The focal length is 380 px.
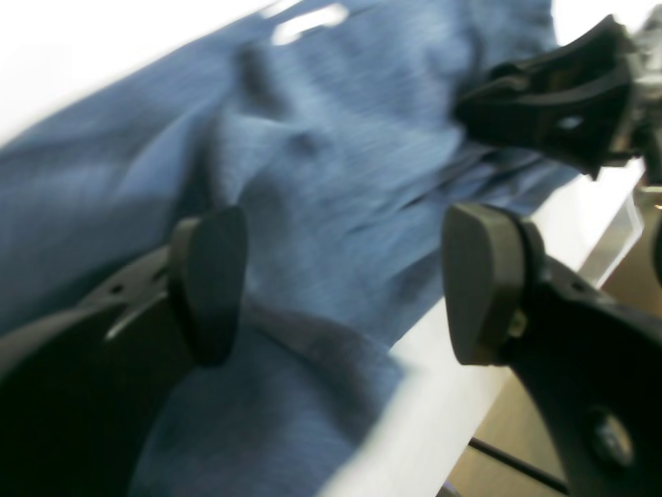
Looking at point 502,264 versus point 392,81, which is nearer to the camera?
point 502,264

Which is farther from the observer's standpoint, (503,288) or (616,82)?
(616,82)

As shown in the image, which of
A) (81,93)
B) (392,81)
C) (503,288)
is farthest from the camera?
(392,81)

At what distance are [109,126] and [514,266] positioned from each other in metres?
0.15

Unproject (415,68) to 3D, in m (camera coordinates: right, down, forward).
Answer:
(0.049, -0.103, 0.213)

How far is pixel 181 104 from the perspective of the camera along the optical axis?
0.519ft

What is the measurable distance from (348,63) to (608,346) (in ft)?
0.59

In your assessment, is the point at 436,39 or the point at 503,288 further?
the point at 436,39

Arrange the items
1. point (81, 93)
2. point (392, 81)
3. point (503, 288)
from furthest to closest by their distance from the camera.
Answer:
1. point (392, 81)
2. point (81, 93)
3. point (503, 288)

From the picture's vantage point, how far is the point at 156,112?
154mm

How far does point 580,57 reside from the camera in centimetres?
21.8

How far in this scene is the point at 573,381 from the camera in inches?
2.64

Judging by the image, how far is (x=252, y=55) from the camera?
0.17 m

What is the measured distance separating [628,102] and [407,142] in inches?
4.68

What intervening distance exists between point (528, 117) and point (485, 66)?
5.6 cm

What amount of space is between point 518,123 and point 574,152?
3.8cm

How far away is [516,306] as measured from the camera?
0.246 feet

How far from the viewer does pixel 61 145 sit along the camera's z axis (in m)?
0.14

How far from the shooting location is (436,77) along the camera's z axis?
222 mm

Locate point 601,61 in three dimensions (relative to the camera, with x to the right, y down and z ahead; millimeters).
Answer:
(161, -111, 212)

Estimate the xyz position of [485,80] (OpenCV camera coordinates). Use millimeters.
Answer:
(102, -111, 241)

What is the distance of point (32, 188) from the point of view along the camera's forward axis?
13.5 cm

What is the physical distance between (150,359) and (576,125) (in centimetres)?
23.7
